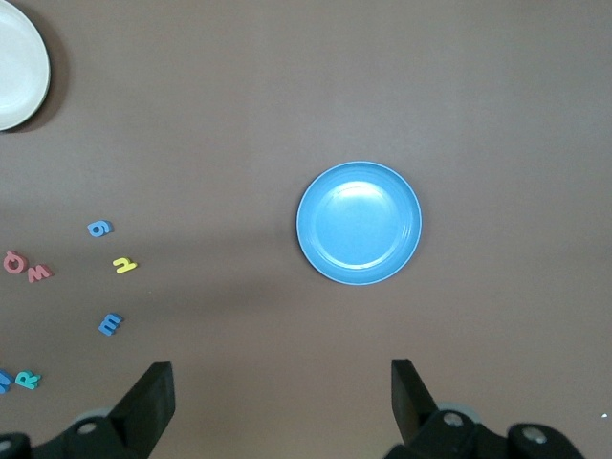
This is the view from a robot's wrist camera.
<question>The surface at (179, 402) closer than 400 mm to the lens? Answer yes or no.</question>
<answer>No</answer>
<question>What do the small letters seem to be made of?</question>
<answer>Probably plastic or foam</answer>
<question>What is the distance between the camera and the blue plate located at (359, 223)? [mm] Leave out the unit.</question>
<answer>602</answer>
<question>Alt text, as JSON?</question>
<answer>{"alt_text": "Overhead view of a blue plate, part of a white plate and scattered colorful letters on a grey-brown surface, with black gripper fingers at the bottom."}</answer>
<question>How far does the camera sit from the surface at (502, 229)? [mm] Leave out the unit.</question>
<answer>607</answer>
<question>What distance separates the blue plate located at (359, 223) from the surface at (179, 402)? [mm] Leave out the unit.</question>
<answer>443</answer>
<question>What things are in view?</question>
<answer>A blue plate, part of a white plate, several small colorful letters and two black gripper fingers are on or above a plain grey-brown surface.</answer>
